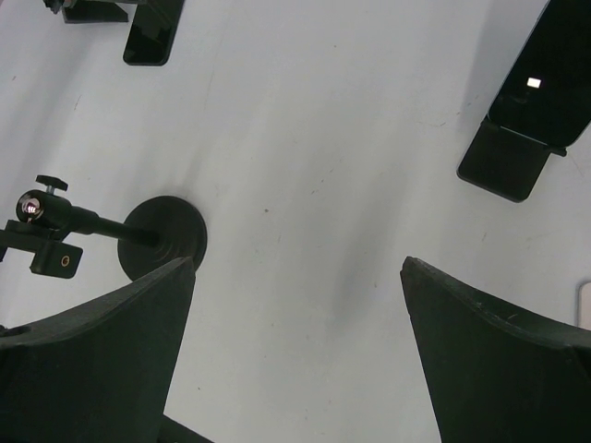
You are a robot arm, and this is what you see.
Question: Depth order question: does the surface at (143, 283) come after the surface at (435, 114) going away from the camera?
A: Yes
B: No
Answer: B

Question: Depth order question: does the surface at (62, 59) come after the phone stand seen at (161, 239) going away from the camera?
A: Yes
B: No
Answer: A

Question: Depth order question: does the surface at (445, 167) come after the surface at (203, 122) going away from the camera?
A: Yes
B: No
Answer: B

